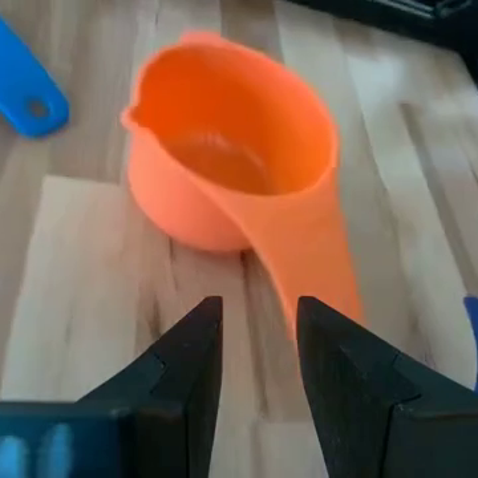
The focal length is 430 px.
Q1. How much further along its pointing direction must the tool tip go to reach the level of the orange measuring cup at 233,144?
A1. 123 mm

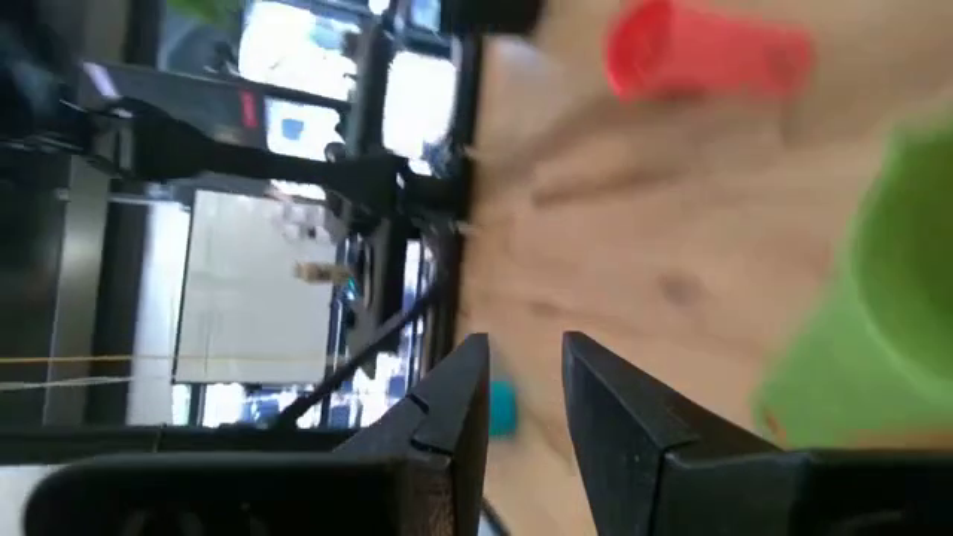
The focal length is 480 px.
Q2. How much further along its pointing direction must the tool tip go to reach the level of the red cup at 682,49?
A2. 196 mm

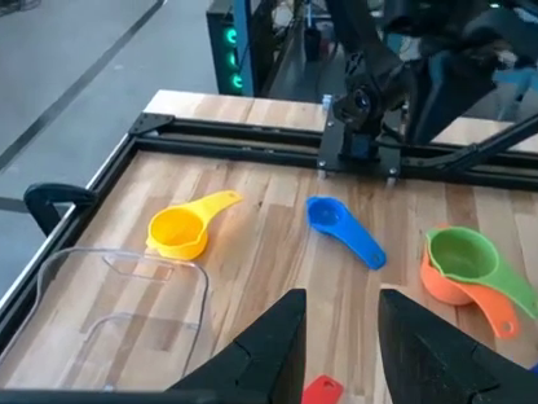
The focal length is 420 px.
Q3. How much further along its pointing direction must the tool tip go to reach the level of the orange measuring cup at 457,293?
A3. 331 mm

